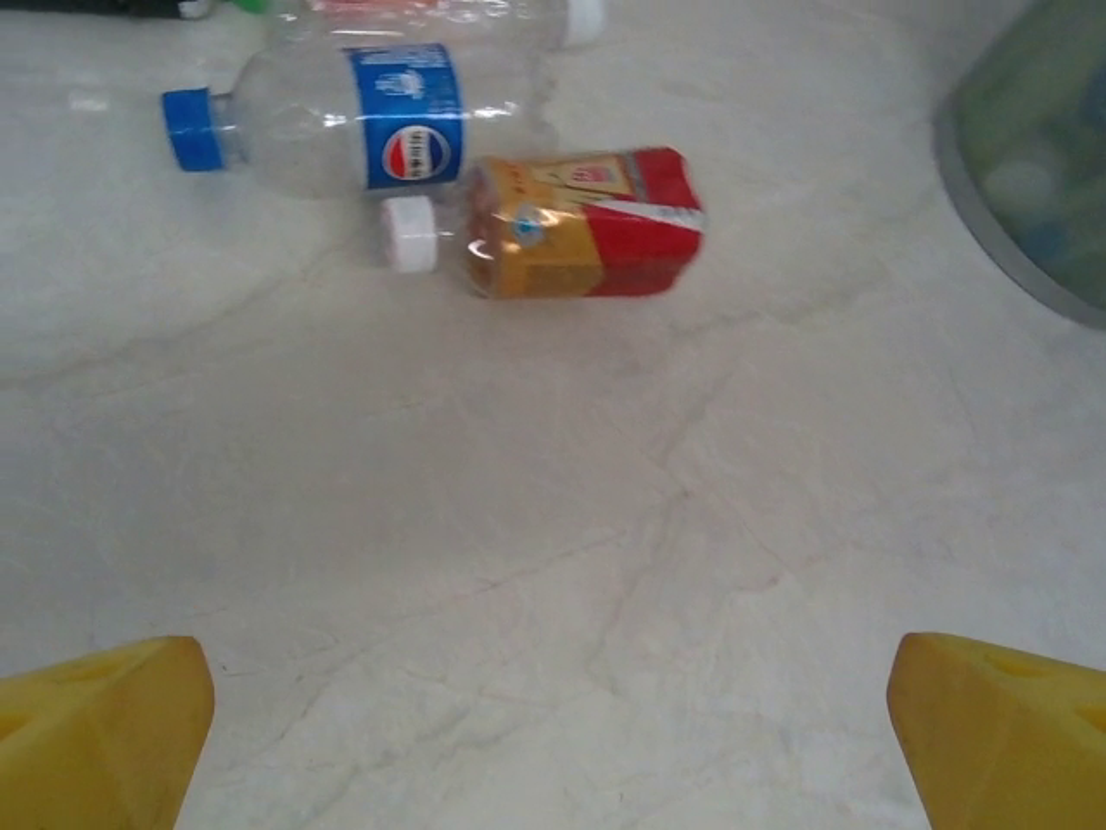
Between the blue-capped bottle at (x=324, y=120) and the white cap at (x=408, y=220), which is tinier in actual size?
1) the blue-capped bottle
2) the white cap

2

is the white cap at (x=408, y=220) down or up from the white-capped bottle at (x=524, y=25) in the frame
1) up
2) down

2

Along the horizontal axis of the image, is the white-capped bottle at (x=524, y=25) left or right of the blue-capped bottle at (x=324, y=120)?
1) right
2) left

1

